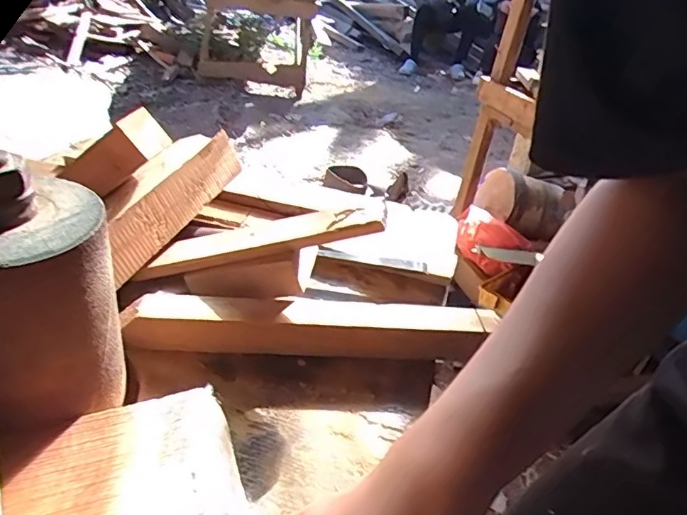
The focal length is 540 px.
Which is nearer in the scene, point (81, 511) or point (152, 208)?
point (81, 511)

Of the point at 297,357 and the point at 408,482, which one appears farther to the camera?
the point at 297,357

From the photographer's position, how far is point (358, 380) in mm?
418

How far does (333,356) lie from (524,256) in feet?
4.11

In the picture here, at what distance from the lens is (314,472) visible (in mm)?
345

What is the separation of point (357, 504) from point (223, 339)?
25.5cm

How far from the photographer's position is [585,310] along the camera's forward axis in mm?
219

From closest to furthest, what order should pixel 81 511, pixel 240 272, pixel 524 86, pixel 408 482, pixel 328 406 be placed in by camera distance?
pixel 408 482
pixel 81 511
pixel 328 406
pixel 240 272
pixel 524 86

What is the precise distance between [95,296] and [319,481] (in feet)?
0.59

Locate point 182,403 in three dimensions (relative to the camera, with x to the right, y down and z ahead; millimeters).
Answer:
(-105, 96, 344)

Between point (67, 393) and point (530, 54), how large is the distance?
1566 mm

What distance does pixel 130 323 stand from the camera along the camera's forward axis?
40.2 cm

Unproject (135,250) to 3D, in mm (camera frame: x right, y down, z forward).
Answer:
(-178, -6, 450)

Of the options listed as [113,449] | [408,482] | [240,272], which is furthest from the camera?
[240,272]

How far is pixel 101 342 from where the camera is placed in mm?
322

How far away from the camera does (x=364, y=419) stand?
386 millimetres

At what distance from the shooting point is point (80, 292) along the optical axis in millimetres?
291

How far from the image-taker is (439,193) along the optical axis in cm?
285.7

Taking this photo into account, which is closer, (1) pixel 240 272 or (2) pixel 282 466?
(2) pixel 282 466

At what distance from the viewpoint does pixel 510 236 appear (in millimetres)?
1637

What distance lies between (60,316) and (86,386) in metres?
0.06

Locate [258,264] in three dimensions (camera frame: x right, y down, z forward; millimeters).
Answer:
(-70, 6, 437)

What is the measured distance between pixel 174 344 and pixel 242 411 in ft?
0.27
